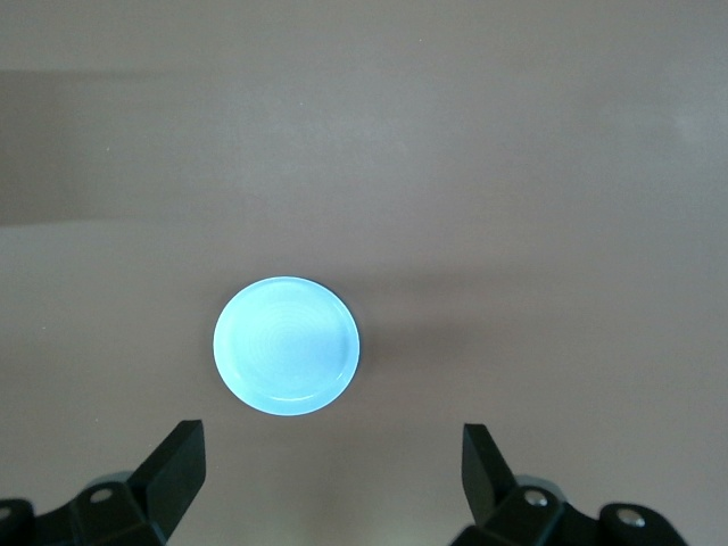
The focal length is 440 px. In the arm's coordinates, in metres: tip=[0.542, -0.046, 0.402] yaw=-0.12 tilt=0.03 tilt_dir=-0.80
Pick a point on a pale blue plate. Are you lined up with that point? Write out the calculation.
Pale blue plate: pixel (287, 336)
Where the gripper would land: (347, 278)
Error right in the image ≈ -0.079 m
Error up in the image ≈ -0.074 m
Image right, in the arm's axes = (cos(yaw), sin(yaw)) = (cos(-0.12), sin(-0.12)) = (0.993, -0.120)
Image up, in the arm's axes = (-sin(yaw), cos(yaw)) = (0.120, 0.993)
Move = error right * image right + error up * image up = -0.079 * (0.993, -0.120) + (-0.074) * (0.120, 0.993) = (-0.087, -0.064) m
Target = tip + move = (0.542, -0.046) + (-0.087, -0.064) = (0.455, -0.110) m
Length of the move = sqrt((-0.087)^2 + (-0.064)^2) = 0.108 m
Lined up (within 0.02 m)? 0.108 >= 0.02, so no
